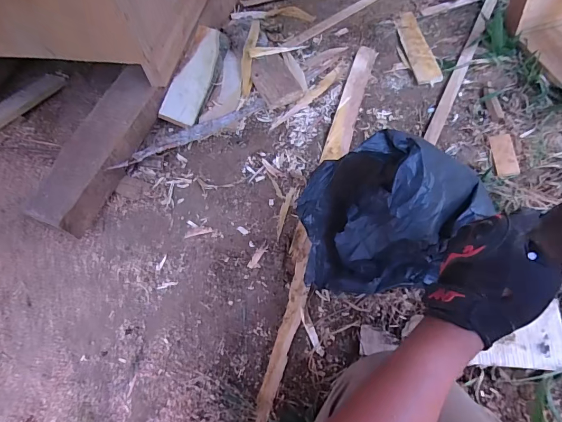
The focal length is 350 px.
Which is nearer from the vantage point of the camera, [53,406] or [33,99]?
[53,406]

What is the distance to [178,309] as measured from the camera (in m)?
0.669

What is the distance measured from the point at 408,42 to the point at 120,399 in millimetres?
1003

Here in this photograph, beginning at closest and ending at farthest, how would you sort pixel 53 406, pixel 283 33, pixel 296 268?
pixel 296 268 < pixel 53 406 < pixel 283 33

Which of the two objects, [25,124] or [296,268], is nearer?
[296,268]

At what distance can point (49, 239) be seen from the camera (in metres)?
0.733

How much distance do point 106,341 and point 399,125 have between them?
73.3 centimetres

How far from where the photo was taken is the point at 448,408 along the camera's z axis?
0.390 m

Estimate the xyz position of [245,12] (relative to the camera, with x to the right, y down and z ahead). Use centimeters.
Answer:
(-10.3, -57.5, 102.9)

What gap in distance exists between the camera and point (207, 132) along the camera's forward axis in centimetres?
77.8

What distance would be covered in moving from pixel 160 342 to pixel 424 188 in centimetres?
53.6

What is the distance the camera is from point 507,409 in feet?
1.558

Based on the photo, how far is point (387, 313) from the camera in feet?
1.851

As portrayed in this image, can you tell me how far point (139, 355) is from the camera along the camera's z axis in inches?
26.16

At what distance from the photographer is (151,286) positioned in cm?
69.0

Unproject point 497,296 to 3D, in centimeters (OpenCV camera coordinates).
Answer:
(17.6, 6.9, 28.7)

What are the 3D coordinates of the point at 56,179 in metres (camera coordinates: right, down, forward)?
(-0.435, -0.061, 0.688)

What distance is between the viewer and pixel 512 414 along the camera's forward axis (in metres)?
0.471

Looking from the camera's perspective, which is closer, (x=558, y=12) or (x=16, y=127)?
(x=558, y=12)

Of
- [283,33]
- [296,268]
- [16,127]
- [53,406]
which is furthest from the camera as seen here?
[283,33]

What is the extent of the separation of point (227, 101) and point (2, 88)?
61.4 centimetres

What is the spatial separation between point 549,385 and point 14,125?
113.7cm

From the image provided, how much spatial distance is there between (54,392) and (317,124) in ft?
2.500
